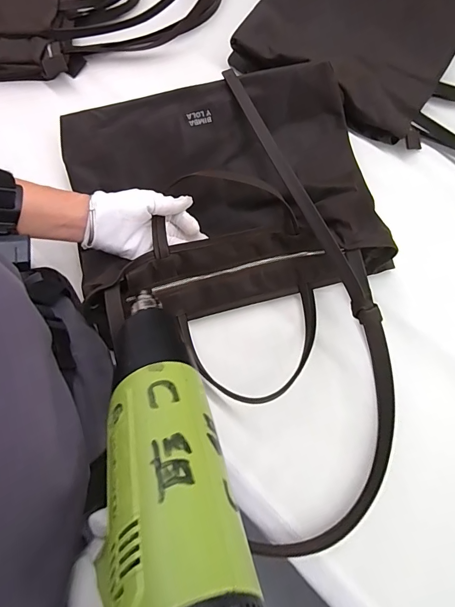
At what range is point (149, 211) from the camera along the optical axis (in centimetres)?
41.4

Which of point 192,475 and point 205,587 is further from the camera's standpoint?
point 192,475

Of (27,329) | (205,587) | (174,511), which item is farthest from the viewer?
(27,329)

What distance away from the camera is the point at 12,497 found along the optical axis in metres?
0.222

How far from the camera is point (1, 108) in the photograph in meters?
0.507

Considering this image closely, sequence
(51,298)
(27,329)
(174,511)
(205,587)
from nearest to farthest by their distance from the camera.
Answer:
(205,587) < (174,511) < (27,329) < (51,298)

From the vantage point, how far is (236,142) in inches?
17.11

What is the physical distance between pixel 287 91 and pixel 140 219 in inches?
9.79

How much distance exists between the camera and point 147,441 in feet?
0.811

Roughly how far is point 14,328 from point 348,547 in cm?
38.5

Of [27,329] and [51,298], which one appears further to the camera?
[51,298]

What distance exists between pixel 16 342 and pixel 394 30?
622 mm

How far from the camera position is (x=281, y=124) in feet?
1.418

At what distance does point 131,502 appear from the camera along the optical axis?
0.749 ft

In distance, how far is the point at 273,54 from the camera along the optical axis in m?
0.422

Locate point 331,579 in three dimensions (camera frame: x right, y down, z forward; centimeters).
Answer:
(10.0, 24.3, 43.4)

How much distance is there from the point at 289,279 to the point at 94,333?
236mm

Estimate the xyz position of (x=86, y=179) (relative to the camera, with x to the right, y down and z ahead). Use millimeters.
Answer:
(-181, -165, 431)

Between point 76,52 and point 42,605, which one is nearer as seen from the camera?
point 42,605

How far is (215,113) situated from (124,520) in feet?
1.341

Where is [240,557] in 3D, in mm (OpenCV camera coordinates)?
(6, 113, 217)

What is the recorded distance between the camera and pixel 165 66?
49.1 cm

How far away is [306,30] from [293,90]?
0.143 m
